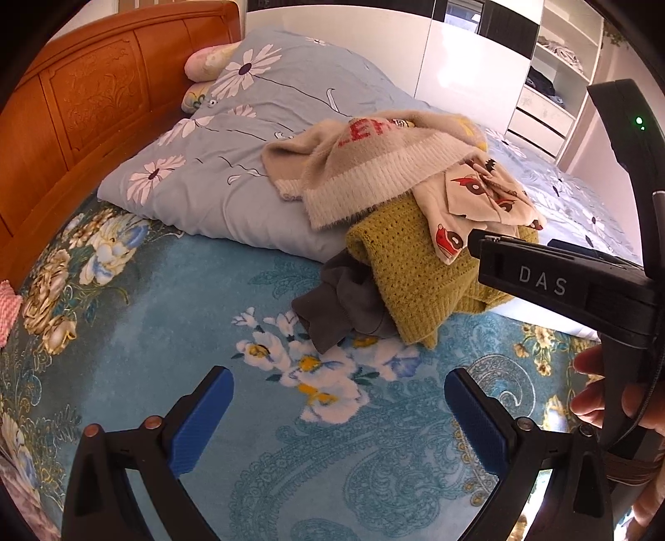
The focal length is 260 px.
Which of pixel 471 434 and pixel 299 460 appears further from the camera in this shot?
pixel 299 460

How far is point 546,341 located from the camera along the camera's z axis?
1.162 feet

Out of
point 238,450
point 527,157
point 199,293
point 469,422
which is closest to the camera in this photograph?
point 469,422

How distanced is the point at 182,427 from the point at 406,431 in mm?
284

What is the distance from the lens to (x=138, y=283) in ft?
1.16

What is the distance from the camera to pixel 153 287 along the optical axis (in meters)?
0.35

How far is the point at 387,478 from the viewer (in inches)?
9.46

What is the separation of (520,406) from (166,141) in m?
0.97

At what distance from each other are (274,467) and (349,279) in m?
0.25

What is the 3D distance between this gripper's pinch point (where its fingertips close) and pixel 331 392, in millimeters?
192

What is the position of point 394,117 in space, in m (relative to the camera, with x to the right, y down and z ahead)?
(0.096, -0.282, 0.339)

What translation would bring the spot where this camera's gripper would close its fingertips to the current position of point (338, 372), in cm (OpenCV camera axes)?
(0.4, 6.8, 18.5)

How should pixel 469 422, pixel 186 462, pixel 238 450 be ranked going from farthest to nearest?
pixel 238 450, pixel 469 422, pixel 186 462

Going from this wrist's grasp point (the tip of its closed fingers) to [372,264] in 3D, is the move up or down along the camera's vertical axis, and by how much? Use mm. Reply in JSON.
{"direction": "up", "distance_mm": 65}

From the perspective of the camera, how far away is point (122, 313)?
1.044 feet

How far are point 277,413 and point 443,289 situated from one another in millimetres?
250

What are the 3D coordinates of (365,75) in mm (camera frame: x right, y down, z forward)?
(112, -801, 696)

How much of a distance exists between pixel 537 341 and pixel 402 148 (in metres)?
0.40

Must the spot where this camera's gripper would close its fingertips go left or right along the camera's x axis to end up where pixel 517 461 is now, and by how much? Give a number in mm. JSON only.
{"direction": "right", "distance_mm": 53}

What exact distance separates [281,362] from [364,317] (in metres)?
0.12

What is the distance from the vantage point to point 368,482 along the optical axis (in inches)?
9.34

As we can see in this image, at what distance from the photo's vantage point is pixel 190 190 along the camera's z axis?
382 mm

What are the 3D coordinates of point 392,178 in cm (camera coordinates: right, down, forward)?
(6.8, -13.5, 28.0)

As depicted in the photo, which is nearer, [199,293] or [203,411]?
[203,411]

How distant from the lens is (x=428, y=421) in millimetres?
284

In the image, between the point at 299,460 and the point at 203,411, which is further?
the point at 299,460

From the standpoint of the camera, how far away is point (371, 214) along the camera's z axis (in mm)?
293
